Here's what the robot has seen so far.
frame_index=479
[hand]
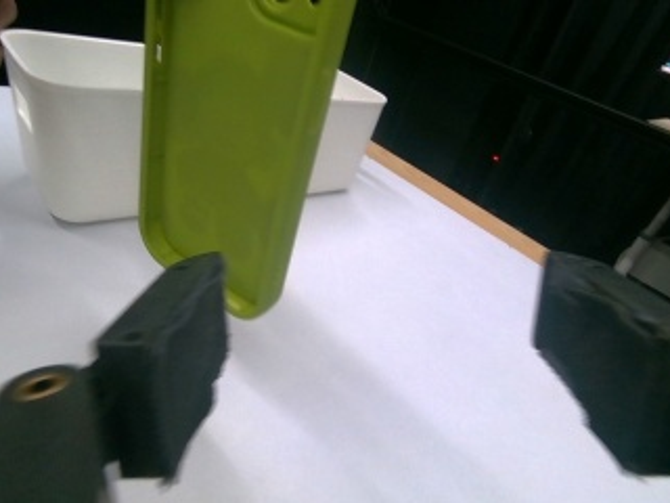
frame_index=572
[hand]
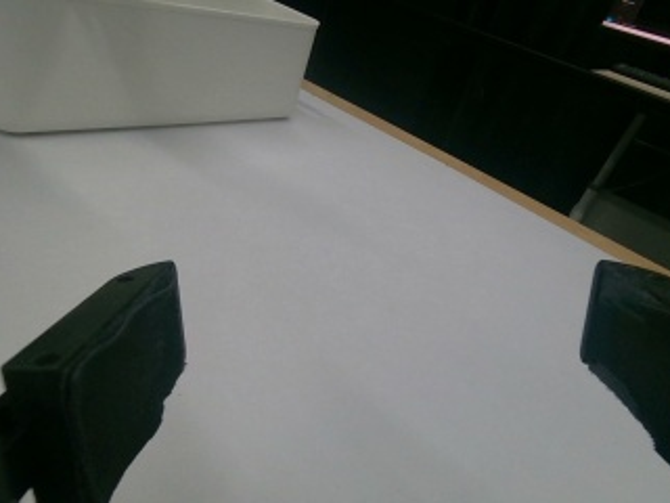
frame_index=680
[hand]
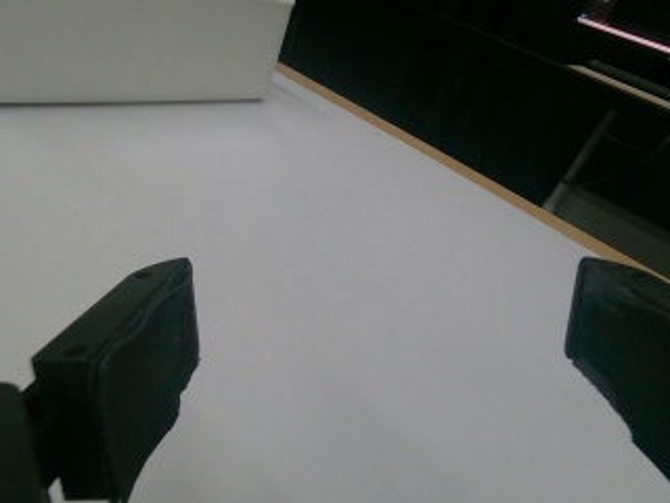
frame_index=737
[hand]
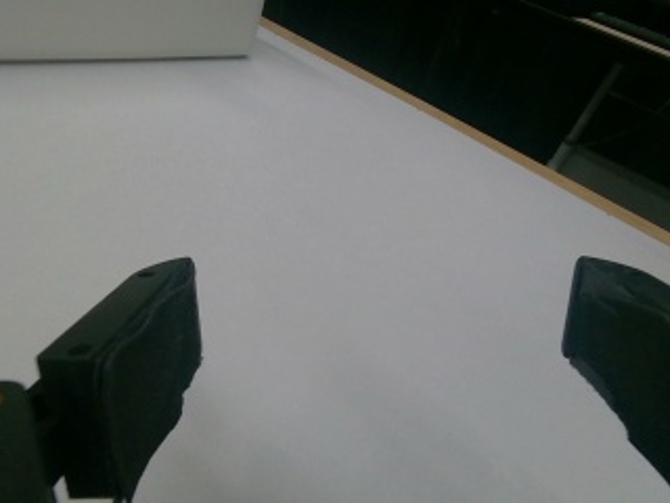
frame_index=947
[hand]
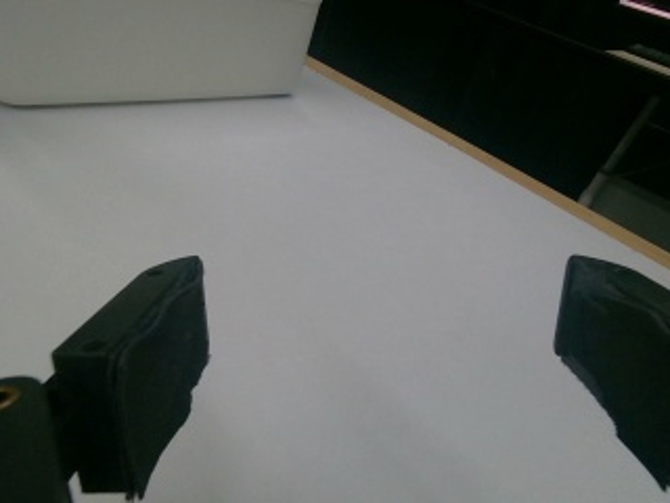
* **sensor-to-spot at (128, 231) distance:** 9.4 inches.
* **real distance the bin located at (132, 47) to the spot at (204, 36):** 2.2 inches.
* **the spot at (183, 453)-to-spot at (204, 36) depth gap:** 7.9 inches.
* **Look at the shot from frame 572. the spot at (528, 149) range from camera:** 66.8 inches.
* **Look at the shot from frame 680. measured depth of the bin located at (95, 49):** 12.2 inches.
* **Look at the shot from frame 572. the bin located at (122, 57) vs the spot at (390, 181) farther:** The spot at (390, 181).
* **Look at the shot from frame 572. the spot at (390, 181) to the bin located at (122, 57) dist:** 9.0 inches.
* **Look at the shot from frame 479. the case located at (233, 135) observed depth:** 6.2 inches.
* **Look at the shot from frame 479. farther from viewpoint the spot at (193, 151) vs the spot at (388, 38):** The spot at (388, 38).
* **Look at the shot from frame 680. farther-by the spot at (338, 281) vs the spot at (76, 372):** 7.6 inches.
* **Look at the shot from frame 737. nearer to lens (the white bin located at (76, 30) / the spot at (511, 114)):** The white bin located at (76, 30).
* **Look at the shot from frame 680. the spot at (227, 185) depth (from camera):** 12.0 inches.
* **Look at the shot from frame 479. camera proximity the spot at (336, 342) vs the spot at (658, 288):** The spot at (336, 342).
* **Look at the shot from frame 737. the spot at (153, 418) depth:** 2.9 inches.
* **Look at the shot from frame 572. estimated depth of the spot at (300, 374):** 8.0 inches.
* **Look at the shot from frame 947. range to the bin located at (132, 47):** 12.9 inches.
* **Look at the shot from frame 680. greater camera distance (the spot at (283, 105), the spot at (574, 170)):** The spot at (574, 170).
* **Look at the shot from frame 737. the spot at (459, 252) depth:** 10.6 inches.
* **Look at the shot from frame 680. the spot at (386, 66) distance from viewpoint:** 61.1 inches.
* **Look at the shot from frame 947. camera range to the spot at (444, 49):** 58.9 inches.
